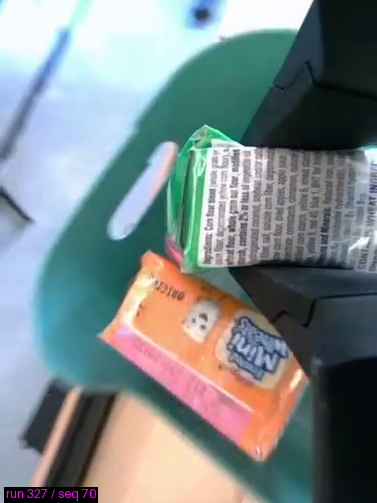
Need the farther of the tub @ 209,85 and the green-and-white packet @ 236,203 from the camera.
tub
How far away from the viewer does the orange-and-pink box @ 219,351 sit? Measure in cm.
11.4
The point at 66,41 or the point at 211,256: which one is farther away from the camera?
point at 66,41
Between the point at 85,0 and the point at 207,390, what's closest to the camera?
point at 207,390
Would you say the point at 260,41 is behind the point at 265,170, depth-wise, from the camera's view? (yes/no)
Yes.
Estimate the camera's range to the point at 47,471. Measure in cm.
22.6
